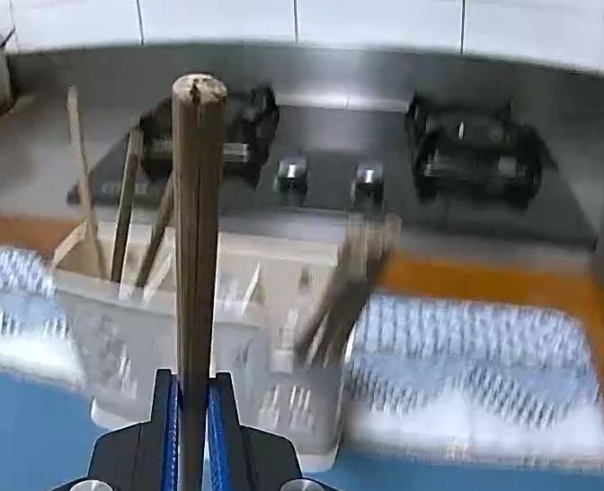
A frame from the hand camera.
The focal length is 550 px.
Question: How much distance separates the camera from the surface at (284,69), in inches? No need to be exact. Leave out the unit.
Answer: 41

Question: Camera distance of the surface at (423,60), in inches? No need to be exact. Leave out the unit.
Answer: 40

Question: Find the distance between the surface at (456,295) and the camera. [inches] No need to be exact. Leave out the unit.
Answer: 22

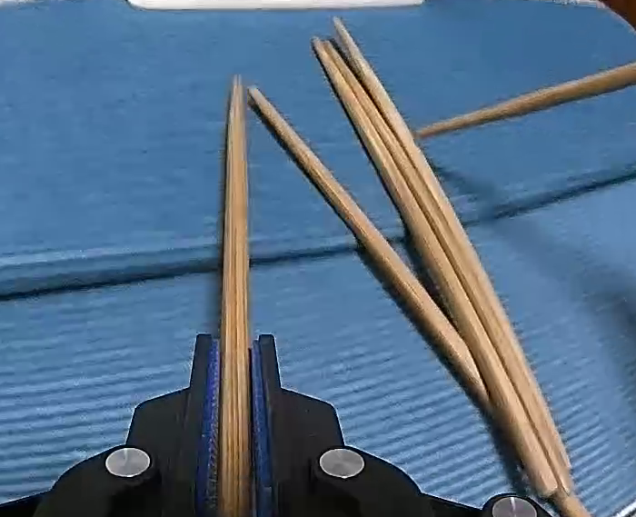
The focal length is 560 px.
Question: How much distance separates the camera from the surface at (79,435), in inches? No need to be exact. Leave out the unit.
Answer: 6

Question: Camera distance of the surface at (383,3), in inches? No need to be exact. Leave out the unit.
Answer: 13

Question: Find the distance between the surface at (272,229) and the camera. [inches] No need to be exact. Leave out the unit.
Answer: 8

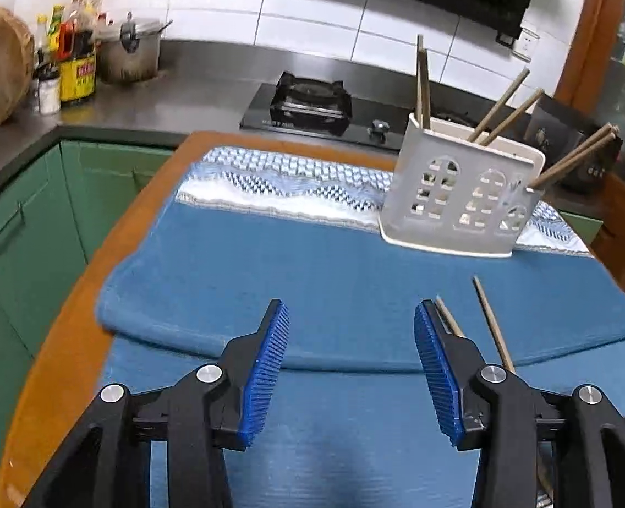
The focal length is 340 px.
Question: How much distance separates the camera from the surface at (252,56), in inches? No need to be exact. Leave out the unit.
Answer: 37

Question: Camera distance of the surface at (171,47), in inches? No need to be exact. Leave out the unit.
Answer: 36

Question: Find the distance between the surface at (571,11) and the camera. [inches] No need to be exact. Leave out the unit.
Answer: 30

